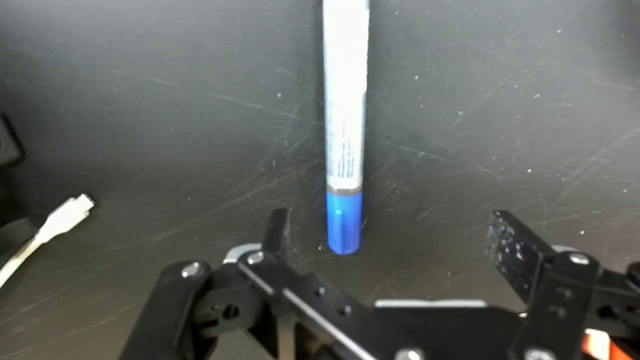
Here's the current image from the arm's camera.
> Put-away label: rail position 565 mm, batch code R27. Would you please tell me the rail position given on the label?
It's 565 mm.
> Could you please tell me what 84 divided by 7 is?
84 divided by 7 is 12.
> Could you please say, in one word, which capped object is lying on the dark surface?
Marker
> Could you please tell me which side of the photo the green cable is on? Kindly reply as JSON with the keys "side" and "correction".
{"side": "left", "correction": "The cable is white, not green."}
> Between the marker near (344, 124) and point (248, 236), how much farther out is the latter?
1.5 inches
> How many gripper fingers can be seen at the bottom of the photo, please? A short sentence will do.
There are two gripper fingers in view.
